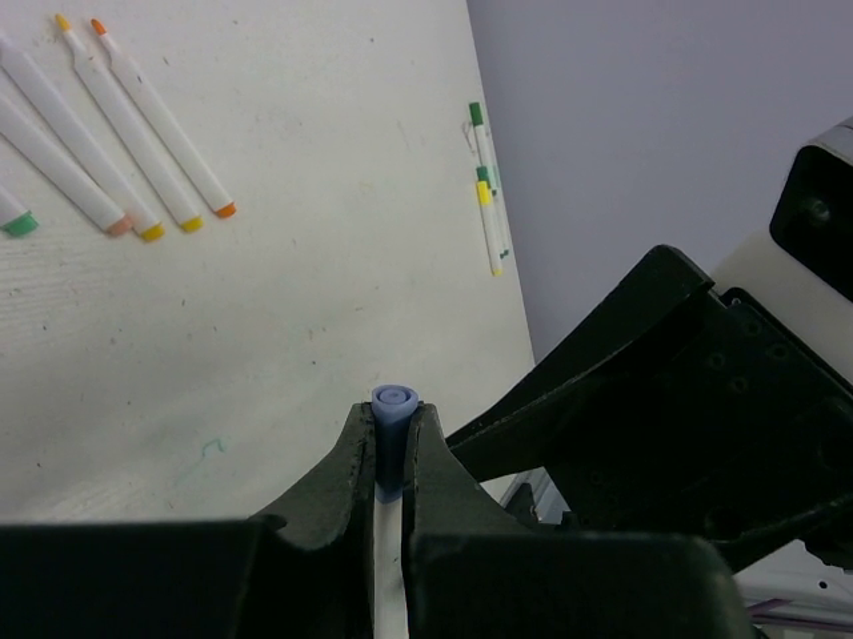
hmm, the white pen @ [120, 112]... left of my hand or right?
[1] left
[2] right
1
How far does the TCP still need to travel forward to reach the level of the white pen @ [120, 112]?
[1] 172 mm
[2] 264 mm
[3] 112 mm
1
